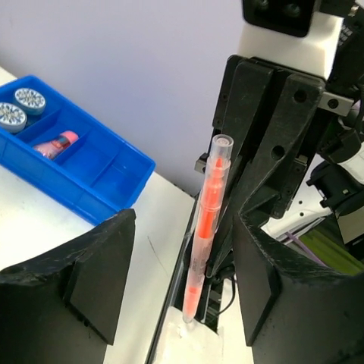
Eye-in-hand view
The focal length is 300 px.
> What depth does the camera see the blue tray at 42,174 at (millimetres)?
I'd say 575 millimeters.
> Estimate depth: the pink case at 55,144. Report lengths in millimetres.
About 638 millimeters.
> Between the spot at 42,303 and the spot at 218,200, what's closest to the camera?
The closer one is the spot at 42,303.
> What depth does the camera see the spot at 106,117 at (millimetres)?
The depth is 832 millimeters.
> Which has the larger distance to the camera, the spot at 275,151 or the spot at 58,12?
The spot at 58,12 is further away.
